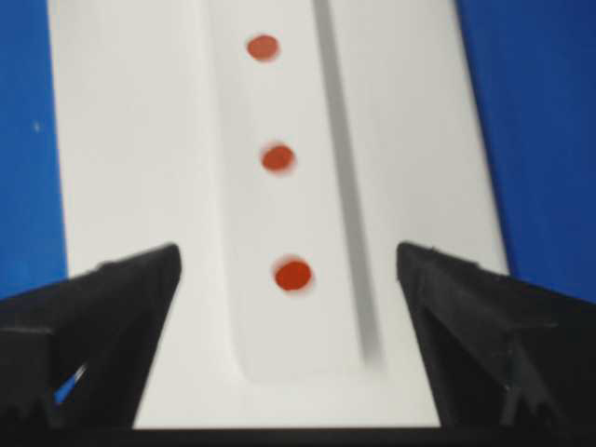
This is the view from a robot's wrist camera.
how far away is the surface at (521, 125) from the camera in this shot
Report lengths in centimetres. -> About 33.2 cm
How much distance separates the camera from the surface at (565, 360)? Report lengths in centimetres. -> About 8.1 cm
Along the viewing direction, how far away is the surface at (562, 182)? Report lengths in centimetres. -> About 32.5 cm
